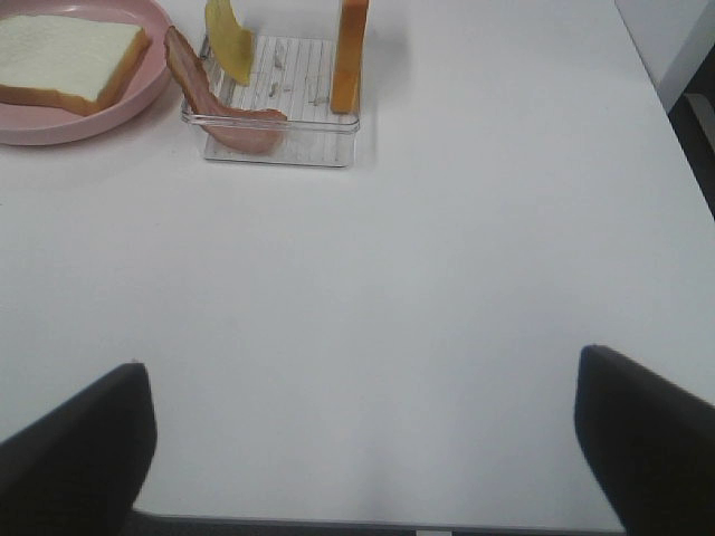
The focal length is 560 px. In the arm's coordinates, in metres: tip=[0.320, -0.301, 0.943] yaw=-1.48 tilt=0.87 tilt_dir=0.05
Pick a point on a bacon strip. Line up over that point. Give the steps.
Bacon strip: at (259, 140)
Going straight down, the gripper lands at: (327, 493)
Gap right in the picture ≈ -0.059 m
Gap up in the picture ≈ 0.252 m
Picture right, in the arm's axes = (cos(yaw), sin(yaw)) = (cos(-1.48), sin(-1.48)) = (0.091, -0.996)
Picture up, in the arm's axes = (-sin(yaw), cos(yaw)) = (0.996, 0.091)
Move = gap right * picture right + gap up * picture up = -0.059 * (0.091, -0.996) + 0.252 * (0.996, 0.091) = (0.246, 0.082) m
Goal = tip + move = (0.320, -0.301) + (0.246, 0.082) = (0.566, -0.219) m
Distance to move = sqrt(0.246^2 + 0.082^2) = 0.259 m
Lined up before moving (within 0.02 m)? 0.259 >= 0.02, so no
